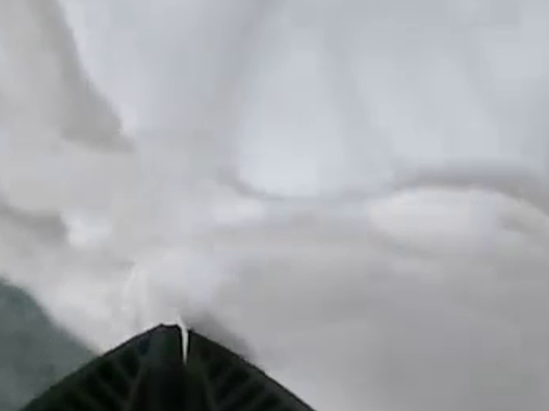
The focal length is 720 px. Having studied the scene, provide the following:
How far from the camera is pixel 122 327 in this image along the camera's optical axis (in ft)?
0.461

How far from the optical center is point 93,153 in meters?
0.124

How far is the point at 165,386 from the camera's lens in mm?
119

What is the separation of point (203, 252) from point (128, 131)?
0.026m

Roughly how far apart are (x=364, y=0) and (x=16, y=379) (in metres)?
0.110

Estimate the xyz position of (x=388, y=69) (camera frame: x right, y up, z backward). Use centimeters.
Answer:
(1.8, 2.2, -11.7)

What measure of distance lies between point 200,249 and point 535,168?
0.195 feet

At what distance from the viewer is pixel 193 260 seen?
13.2cm

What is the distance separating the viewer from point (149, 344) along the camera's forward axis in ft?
0.402

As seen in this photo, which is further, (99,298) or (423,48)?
(99,298)

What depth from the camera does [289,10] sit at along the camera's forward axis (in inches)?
4.44

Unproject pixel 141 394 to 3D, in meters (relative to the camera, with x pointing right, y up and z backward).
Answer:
(-0.021, -0.030, -0.112)

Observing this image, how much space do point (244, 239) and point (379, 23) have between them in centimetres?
4.3

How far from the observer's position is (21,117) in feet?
0.398

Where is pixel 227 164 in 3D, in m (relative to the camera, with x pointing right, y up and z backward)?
(-0.008, 0.007, -0.125)

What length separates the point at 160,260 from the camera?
133 mm

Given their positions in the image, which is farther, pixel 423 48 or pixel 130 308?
pixel 130 308

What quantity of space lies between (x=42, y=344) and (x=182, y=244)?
4.6cm

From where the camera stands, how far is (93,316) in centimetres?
14.3
